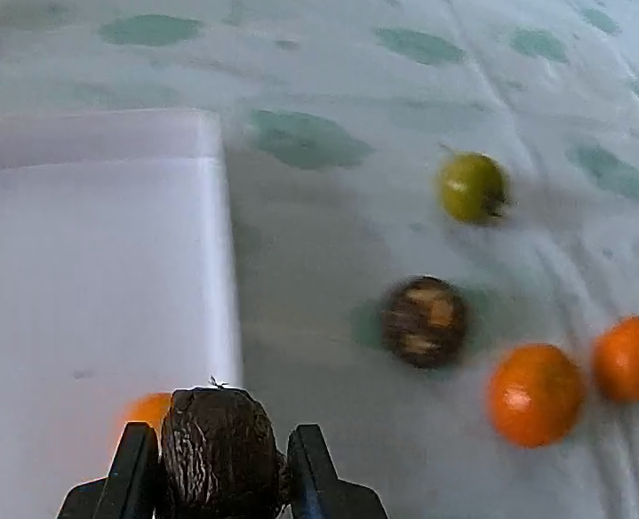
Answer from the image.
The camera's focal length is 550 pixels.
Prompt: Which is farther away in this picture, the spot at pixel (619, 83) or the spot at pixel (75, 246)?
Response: The spot at pixel (619, 83).

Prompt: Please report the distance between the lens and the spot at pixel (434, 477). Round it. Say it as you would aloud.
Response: Twenty centimetres.

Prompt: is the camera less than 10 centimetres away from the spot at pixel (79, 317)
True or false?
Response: False.

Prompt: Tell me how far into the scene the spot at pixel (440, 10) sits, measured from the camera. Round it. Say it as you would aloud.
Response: Forty-one centimetres.

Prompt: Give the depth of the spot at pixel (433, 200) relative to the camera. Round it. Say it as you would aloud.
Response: Twenty-eight centimetres.

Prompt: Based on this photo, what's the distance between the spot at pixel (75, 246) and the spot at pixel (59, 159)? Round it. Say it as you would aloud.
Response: Six centimetres.

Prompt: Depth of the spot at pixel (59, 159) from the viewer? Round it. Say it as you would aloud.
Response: Twenty-five centimetres.

